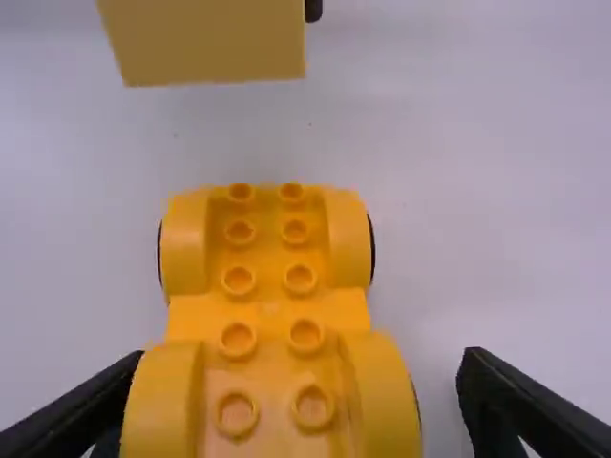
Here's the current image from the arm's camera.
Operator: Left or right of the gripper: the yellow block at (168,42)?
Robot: left
